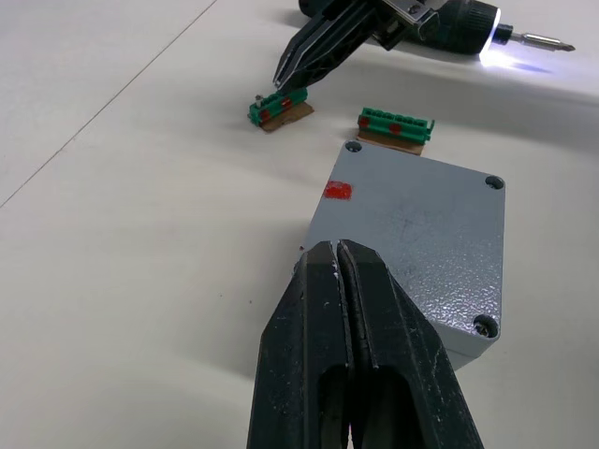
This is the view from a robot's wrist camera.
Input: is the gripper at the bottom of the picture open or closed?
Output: the gripper at the bottom is closed.
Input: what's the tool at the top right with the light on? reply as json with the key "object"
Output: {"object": "electric screwdriver"}
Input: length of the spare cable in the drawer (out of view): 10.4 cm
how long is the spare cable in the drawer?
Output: the spare cable in the drawer is 10.4 cm long.
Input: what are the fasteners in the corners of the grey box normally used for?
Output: holding the cover on
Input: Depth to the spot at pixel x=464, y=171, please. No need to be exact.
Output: 16 centimeters
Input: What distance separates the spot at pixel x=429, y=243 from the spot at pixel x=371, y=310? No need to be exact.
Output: 8 centimeters
